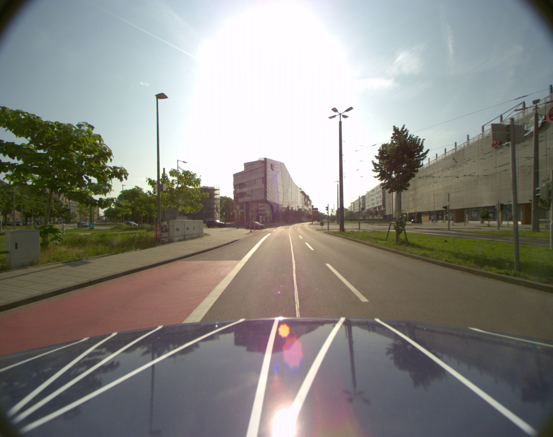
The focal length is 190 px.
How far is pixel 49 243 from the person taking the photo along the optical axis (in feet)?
26.5

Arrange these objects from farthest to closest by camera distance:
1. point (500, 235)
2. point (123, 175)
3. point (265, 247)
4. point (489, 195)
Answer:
point (489, 195), point (500, 235), point (265, 247), point (123, 175)

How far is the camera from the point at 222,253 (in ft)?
32.7

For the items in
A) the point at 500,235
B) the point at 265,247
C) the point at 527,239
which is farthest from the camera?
the point at 500,235

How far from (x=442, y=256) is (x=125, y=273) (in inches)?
425

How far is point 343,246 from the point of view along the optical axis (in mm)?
10838

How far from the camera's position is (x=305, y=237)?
17.4 meters

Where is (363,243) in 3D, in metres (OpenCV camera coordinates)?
(4.91, 1.30, 11.08)

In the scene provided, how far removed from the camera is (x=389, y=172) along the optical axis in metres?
9.59

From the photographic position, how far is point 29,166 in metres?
6.57

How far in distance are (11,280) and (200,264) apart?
4779 mm

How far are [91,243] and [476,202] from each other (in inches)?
2995

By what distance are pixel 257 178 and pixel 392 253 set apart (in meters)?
63.1

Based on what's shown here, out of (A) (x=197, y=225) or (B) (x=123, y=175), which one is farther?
(A) (x=197, y=225)

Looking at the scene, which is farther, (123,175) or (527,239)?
(527,239)

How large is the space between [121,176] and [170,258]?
15.0 ft

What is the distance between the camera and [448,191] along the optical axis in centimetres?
6394

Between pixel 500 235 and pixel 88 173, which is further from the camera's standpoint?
pixel 500 235

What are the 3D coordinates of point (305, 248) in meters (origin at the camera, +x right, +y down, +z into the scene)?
(1.54, 1.55, 10.67)

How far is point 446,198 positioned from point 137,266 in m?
84.7

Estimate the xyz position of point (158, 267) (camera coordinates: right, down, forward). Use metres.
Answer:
(-4.24, 1.68, 6.93)

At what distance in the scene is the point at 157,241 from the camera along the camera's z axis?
11056 millimetres

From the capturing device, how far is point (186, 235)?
13601mm
